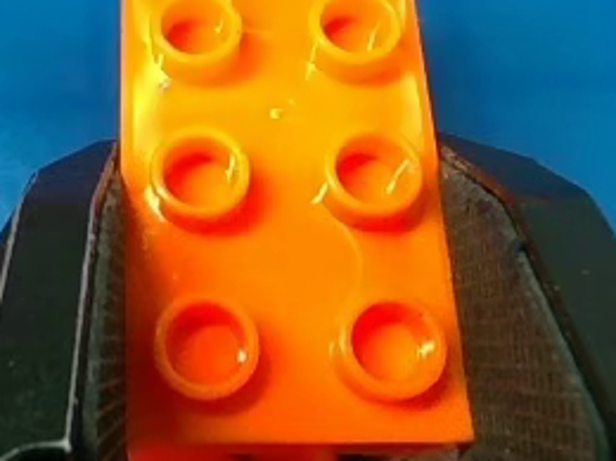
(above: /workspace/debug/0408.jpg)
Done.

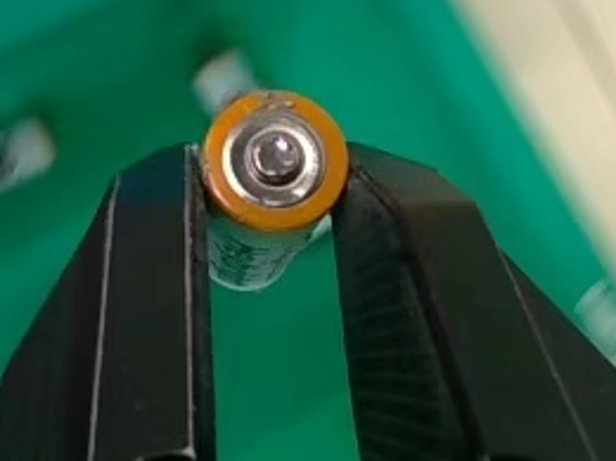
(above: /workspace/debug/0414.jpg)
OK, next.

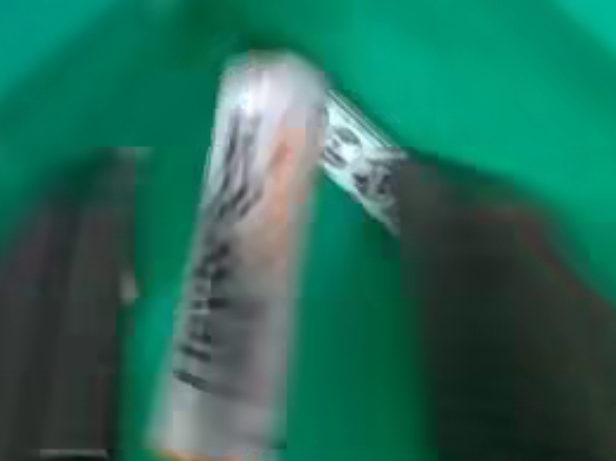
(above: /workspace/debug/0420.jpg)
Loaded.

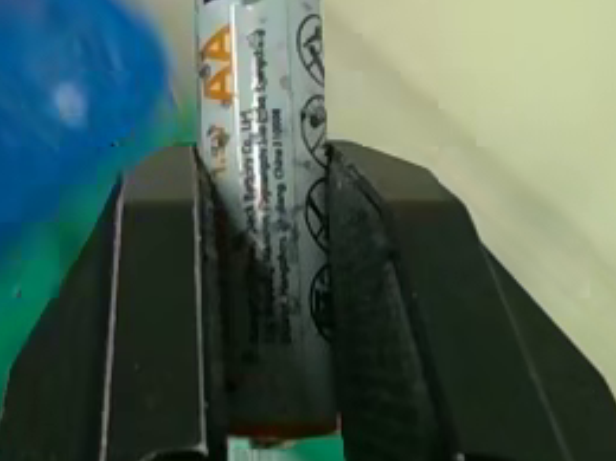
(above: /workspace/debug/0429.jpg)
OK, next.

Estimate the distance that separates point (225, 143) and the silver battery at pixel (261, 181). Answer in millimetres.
Around 6 mm

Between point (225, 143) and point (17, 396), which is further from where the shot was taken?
Point (225, 143)

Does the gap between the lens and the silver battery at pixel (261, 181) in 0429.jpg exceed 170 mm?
No

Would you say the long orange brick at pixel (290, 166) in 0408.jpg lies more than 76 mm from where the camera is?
Yes

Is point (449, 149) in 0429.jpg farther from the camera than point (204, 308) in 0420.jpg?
Yes

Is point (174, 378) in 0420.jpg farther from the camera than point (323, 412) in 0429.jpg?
Yes

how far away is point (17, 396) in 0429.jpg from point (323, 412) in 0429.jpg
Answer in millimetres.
Around 33 mm

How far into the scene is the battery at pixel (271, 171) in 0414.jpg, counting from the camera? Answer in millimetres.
Around 93 mm

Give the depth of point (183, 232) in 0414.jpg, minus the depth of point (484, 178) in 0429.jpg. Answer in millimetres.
-193 mm

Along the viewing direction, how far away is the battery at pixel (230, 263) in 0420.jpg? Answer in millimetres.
Around 123 mm

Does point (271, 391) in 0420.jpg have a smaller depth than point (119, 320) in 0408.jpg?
No

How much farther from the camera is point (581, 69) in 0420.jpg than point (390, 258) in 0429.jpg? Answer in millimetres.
56 mm

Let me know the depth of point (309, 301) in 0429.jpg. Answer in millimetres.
Around 91 mm

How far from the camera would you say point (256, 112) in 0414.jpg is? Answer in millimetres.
Around 94 mm

